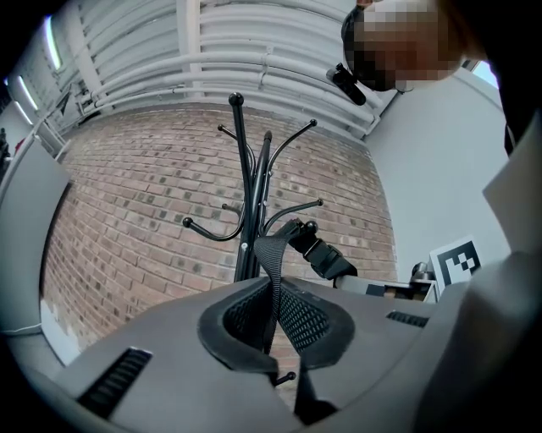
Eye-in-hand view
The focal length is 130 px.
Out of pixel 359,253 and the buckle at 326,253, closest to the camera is the buckle at 326,253.
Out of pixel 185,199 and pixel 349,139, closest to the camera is pixel 185,199.
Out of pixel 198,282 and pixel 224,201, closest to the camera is pixel 198,282.
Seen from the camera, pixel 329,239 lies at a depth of 59.4 cm.
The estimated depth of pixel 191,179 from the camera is 57.8 cm.
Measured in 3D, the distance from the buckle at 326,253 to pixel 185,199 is 62.1 cm.
